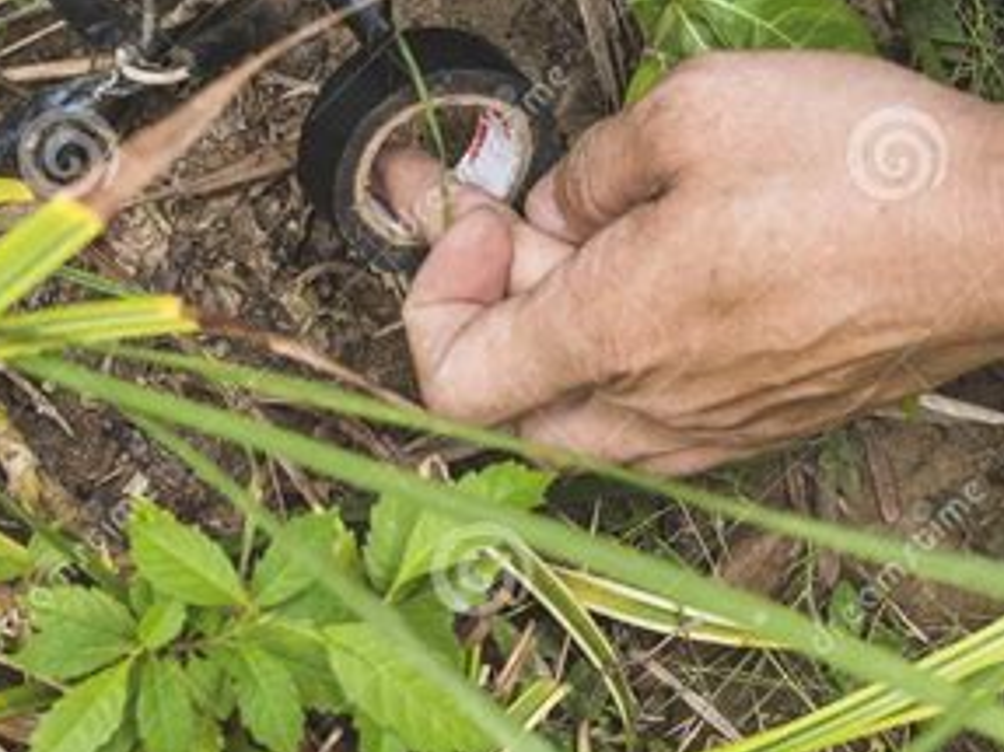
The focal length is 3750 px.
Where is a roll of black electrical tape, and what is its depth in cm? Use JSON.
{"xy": [421, 117], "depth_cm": 81.3}
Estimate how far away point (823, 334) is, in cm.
72.0
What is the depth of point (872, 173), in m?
0.716
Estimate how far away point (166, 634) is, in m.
0.727
